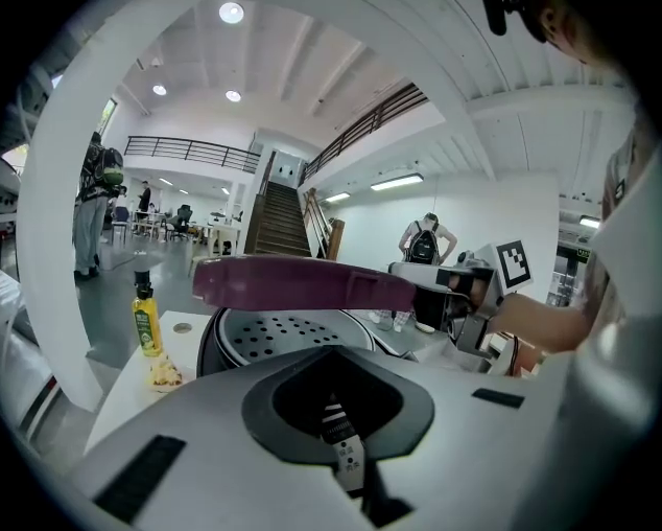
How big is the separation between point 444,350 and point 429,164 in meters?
2.903

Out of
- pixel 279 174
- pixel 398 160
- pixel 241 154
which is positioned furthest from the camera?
pixel 279 174

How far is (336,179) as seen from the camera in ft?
11.758

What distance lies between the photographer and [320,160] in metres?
4.558

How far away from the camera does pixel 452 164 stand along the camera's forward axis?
1.967 meters

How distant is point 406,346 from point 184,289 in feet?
8.899

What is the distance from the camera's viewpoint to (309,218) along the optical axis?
4.454 meters

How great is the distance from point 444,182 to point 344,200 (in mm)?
3257

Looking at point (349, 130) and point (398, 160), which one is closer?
point (398, 160)

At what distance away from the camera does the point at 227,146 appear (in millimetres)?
4436

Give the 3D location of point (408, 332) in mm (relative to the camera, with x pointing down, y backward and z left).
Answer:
(896, -1884, -1038)

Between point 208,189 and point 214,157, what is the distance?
1.665 metres

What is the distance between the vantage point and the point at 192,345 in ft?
1.046

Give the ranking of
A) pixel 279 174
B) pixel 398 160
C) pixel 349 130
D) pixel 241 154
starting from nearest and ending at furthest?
1. pixel 398 160
2. pixel 349 130
3. pixel 241 154
4. pixel 279 174

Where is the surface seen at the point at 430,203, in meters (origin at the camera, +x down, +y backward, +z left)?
(-1.162, -2.550, -1.848)

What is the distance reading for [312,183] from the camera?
14.496ft

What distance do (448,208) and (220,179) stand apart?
22.380 ft

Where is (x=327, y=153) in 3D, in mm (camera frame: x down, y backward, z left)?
(-3369, -4165, 106)

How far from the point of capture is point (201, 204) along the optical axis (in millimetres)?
5668

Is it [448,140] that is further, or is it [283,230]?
[283,230]

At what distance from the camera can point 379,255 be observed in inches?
139.02

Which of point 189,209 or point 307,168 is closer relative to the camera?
point 189,209

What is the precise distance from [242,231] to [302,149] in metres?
6.268
